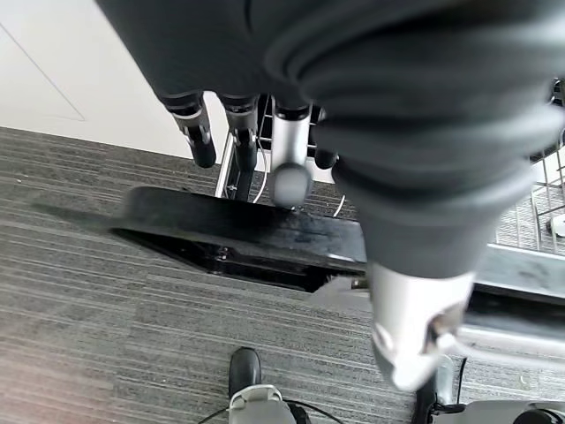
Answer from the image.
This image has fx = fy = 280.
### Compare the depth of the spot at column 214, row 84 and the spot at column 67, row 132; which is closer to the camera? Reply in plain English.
The spot at column 214, row 84 is closest.

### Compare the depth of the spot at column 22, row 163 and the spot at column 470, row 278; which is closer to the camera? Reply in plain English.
The spot at column 470, row 278 is closest.

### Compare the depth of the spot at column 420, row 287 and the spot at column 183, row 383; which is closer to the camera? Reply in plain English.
The spot at column 420, row 287 is closest.

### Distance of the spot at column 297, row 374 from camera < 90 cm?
Yes.

